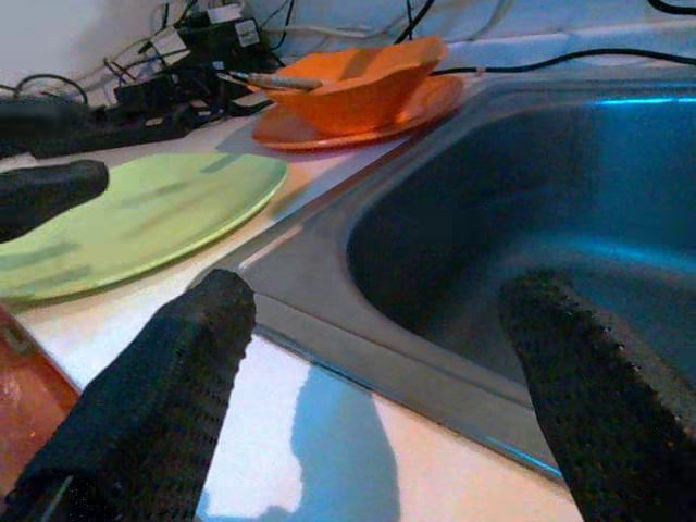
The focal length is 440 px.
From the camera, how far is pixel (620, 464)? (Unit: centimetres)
6.4 cm

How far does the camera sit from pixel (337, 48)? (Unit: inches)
25.4 in

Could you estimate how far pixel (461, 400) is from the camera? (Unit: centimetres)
15.3 cm

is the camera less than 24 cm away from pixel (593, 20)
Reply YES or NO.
NO

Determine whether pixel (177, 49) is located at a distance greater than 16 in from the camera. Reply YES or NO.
YES

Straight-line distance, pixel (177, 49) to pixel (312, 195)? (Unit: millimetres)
519 mm

